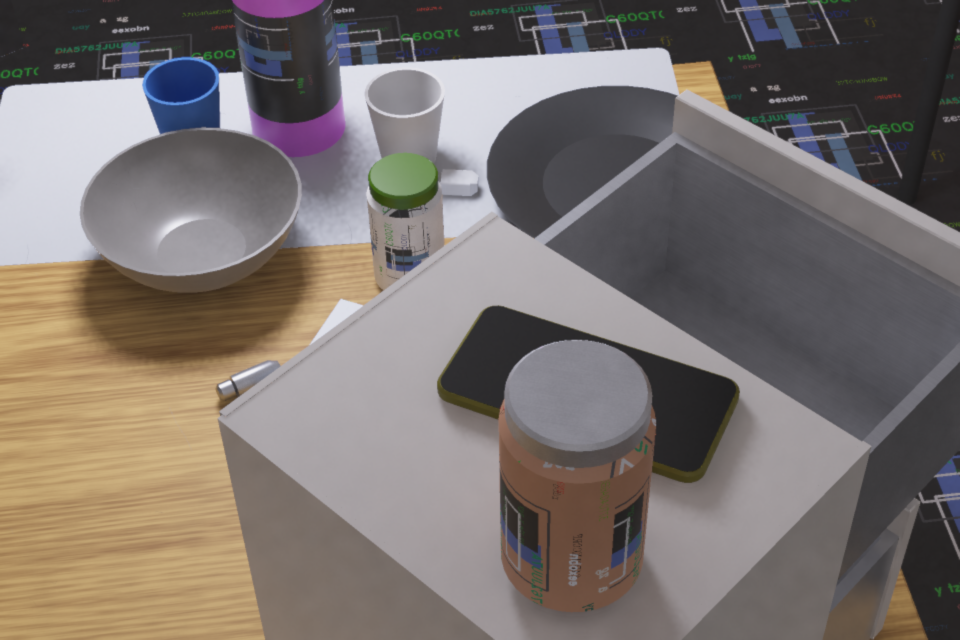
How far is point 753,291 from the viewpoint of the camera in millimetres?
1056

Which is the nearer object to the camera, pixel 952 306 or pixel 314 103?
pixel 952 306

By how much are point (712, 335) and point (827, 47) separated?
164.4cm

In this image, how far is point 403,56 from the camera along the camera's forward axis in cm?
259.6

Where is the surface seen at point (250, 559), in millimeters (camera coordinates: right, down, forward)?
(-133, 139, 915)

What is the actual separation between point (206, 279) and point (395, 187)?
0.171m

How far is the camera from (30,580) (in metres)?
1.134

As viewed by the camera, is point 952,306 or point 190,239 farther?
point 190,239

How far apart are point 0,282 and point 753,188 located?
681 millimetres

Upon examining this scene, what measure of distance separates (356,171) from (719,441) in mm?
702

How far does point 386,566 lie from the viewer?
0.774 metres

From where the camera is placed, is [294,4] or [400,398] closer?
[400,398]

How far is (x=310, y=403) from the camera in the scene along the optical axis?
83.3cm

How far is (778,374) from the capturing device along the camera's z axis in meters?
1.042

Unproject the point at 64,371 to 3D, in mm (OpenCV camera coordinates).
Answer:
(-336, 42, 1274)

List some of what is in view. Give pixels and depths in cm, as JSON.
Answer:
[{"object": "jar", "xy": [575, 474], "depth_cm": 66.3}, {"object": "plug", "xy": [458, 182], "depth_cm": 140.1}]

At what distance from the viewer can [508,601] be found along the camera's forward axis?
2.443ft

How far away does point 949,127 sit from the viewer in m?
2.443
